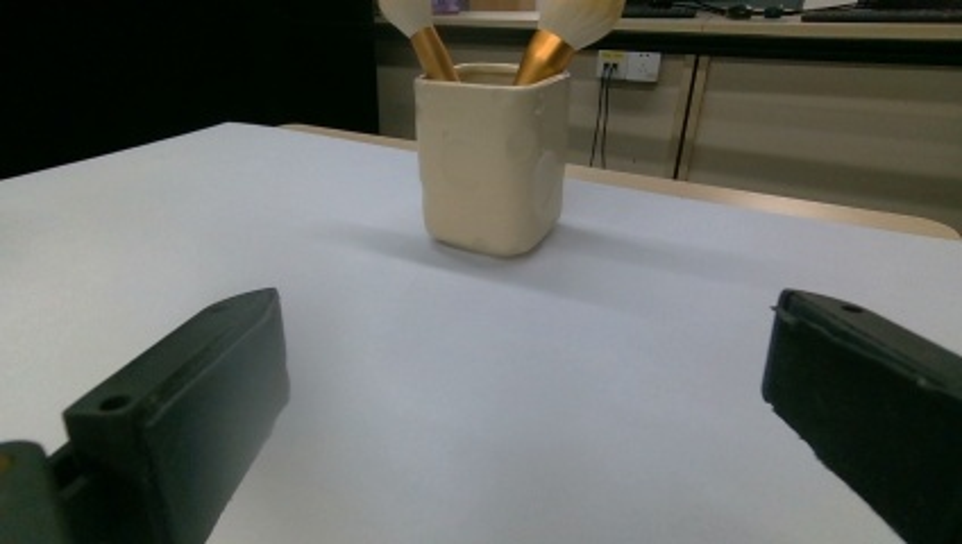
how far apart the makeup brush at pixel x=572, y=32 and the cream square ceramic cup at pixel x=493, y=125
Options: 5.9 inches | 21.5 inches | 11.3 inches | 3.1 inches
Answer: 3.1 inches
